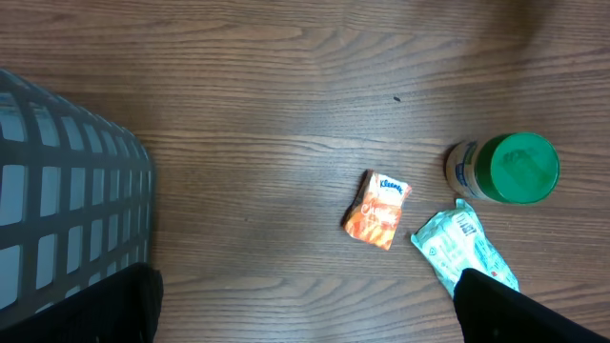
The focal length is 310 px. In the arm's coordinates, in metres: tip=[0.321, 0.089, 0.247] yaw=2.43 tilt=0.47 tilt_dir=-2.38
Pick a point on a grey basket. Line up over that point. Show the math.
Grey basket: pixel (57, 191)
Going straight down, the gripper lands at: (293, 204)
Gap right in the picture ≈ -0.135 m
Gap up in the picture ≈ 0.022 m
Picture right, in the arm's axes = (cos(yaw), sin(yaw)) = (cos(2.43), sin(2.43)) = (-0.757, 0.653)
Picture up, in the arm's axes = (-sin(yaw), cos(yaw)) = (-0.653, -0.757)
Move = gap right × picture right + gap up × picture up = -0.135 × (-0.757, 0.653) + 0.022 × (-0.653, -0.757) = (0.088, -0.105) m
Target = tip + move = (0.321, 0.089) + (0.088, -0.105) = (0.409, -0.016) m
Length of the move = √(0.088² + (-0.105)²) = 0.137 m
Lined up to begin with (within 0.02 m)? 0.137 ≥ 0.02, so no
